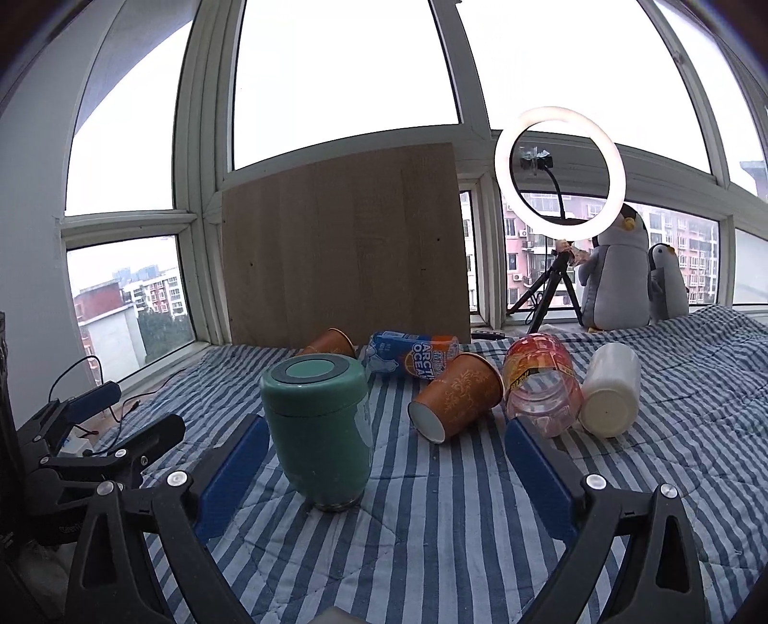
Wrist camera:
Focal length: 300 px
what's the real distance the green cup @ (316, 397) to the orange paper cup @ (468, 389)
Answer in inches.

~6.5in

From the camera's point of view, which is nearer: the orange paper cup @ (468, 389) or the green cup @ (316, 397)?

the green cup

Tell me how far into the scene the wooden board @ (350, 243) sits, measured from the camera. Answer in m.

~0.566m

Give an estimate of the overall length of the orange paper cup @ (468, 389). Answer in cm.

~10.2cm

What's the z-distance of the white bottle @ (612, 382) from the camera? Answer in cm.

~21.8cm

